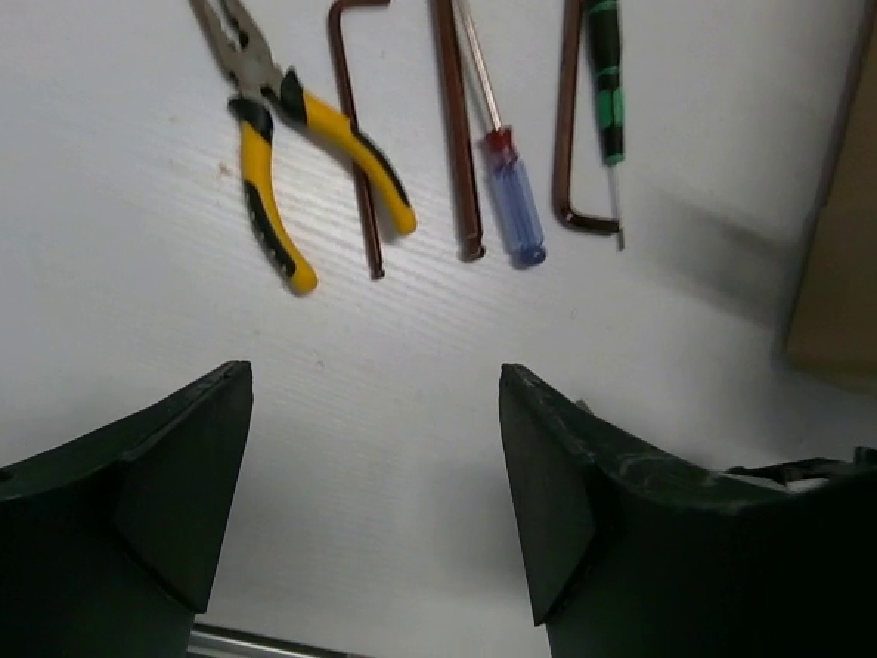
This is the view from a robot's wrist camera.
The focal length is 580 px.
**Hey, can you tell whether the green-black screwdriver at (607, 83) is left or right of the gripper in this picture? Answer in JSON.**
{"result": "right"}

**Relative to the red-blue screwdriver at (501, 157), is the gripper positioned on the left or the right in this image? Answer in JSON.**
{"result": "left"}

